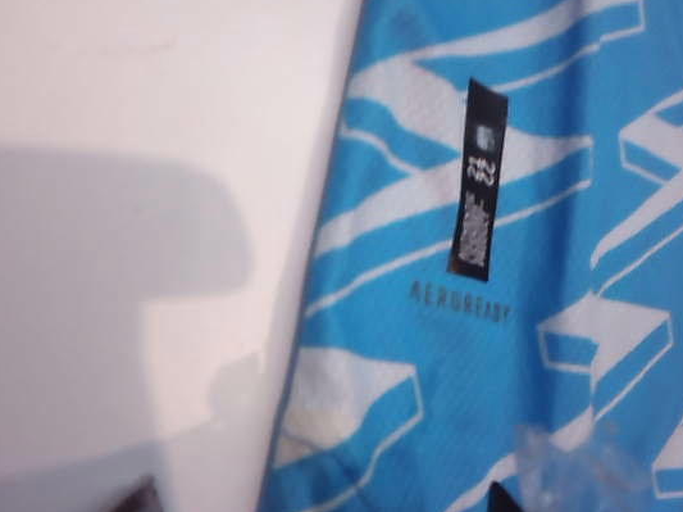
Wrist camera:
Camera distance of the spot at (614,107), in centimetres?
17.4 cm.
in the picture how much farther away the spot at (605,392) is than the black label seen at (477,179)
(Unit: centimetres)
2.7 cm.
Looking at this photo, what's the depth of the spot at (209,17), in centimetres?
10.8 cm.
Which is the more faraway one, the spot at (176,426) or the spot at (677,98)?
The spot at (677,98).
the depth at the spot at (253,250), in centimetres?
11.3 cm.
Has the spot at (272,149) got more than 20 cm of space between it and the camera?
No.
If I drew a straight line from the spot at (614,107) to the black label seen at (477,179), how long would it be, in centimetres?
6.0 cm.
